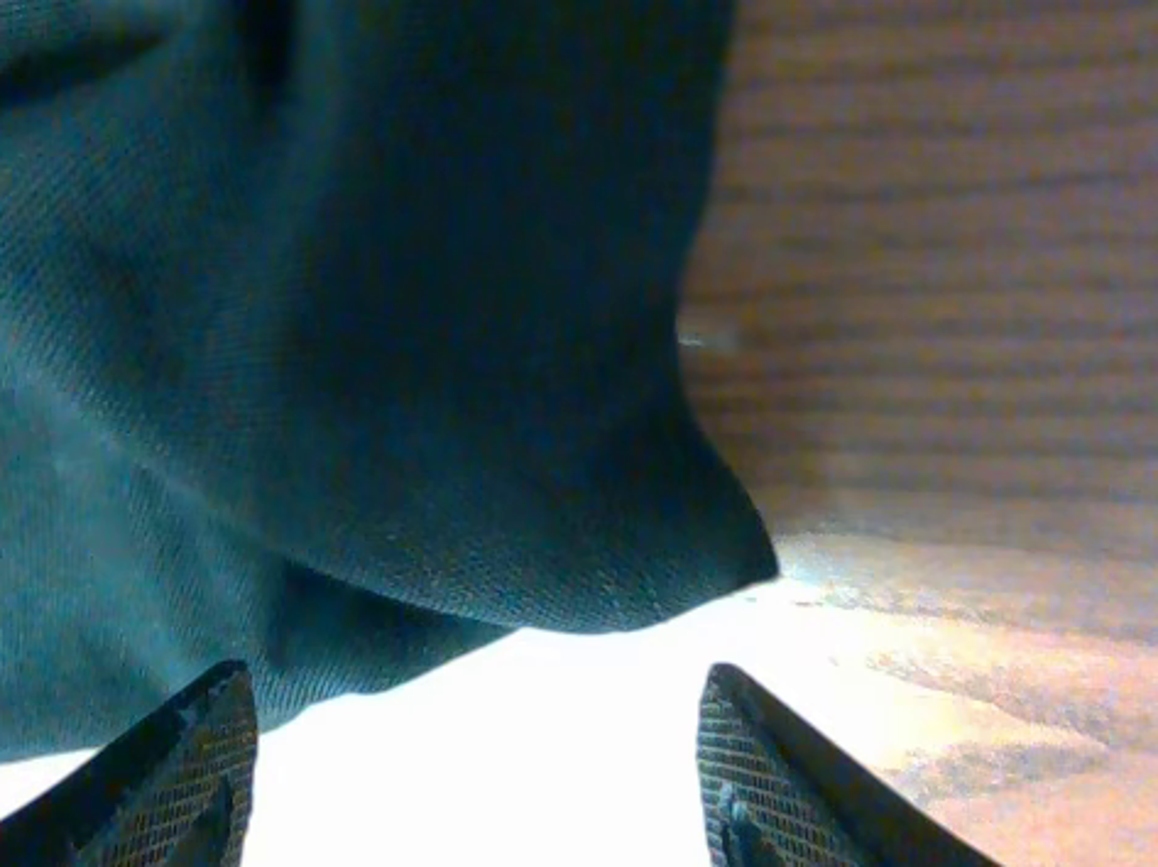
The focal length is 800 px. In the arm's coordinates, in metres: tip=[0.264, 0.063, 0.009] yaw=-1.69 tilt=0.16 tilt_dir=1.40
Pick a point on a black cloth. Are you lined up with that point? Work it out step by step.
Black cloth: pixel (192, 390)
Going straight down, the gripper lands at: (499, 613)
Offset right in the picture ≈ -0.038 m
Offset up in the picture ≈ 0.036 m
Picture right, in the arm's axes = (cos(yaw), sin(yaw)) = (cos(-1.69), sin(-1.69)) = (-0.119, -0.993)
Picture up, in the arm's axes = (-sin(yaw), cos(yaw)) = (0.993, -0.119)
Move = offset right × picture right + offset up × picture up = -0.038 × (-0.119, -0.993) + 0.036 × (0.993, -0.119) = (0.040, 0.033) m
Target = tip + move = (0.264, 0.063) + (0.040, 0.033) = (0.304, 0.096) m
Distance to move = √(0.040² + 0.033²) = 0.052 m
Lined up (within 0.02 m)? 0.052 ≥ 0.02, so no
